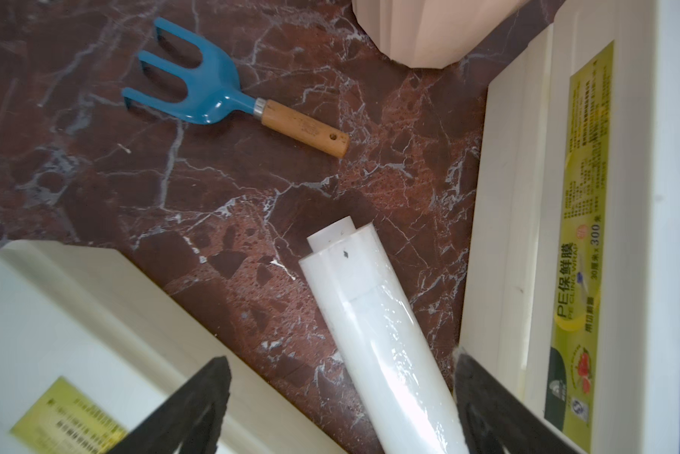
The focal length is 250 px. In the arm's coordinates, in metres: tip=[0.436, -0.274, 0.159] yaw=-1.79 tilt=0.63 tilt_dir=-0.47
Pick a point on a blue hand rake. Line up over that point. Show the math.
Blue hand rake: at (214, 97)
Going straight down, the gripper lands at: (312, 307)
Offset right in the image: about -0.088 m
Offset up in the image: about 0.169 m
Image right, in the arm's axes = (cos(yaw), sin(yaw)) = (cos(-1.79), sin(-1.79)) = (-0.217, -0.976)
Image up, in the arm's axes = (-sin(yaw), cos(yaw)) = (0.976, -0.217)
Move = offset right * image right + offset up * image up = -0.088 * (-0.217, -0.976) + 0.169 * (0.976, -0.217) = (0.184, 0.049) m
New position = tip + move = (0.436, -0.274) + (0.184, 0.049) = (0.620, -0.225) m
Distance to move = sqrt(0.184^2 + 0.049^2) = 0.190 m
Already lined up (within 0.02 m)? 0.190 >= 0.02, so no
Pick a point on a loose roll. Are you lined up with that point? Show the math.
Loose roll: at (383, 333)
Going straight down, the gripper lands at: (312, 307)
Offset right in the image: about 0.048 m
Offset up in the image: about -0.010 m
Image right, in the arm's axes = (cos(yaw), sin(yaw)) = (cos(-1.79), sin(-1.79)) = (-0.217, -0.976)
Image up, in the arm's axes = (-sin(yaw), cos(yaw)) = (0.976, -0.217)
Move = offset right * image right + offset up * image up = 0.048 * (-0.217, -0.976) + (-0.010) * (0.976, -0.217) = (-0.020, -0.045) m
New position = tip + move = (0.436, -0.274) + (-0.020, -0.045) = (0.416, -0.319) m
Distance to move = sqrt((-0.020)^2 + (-0.045)^2) = 0.049 m
Lined up (within 0.02 m)? 0.049 >= 0.02, so no
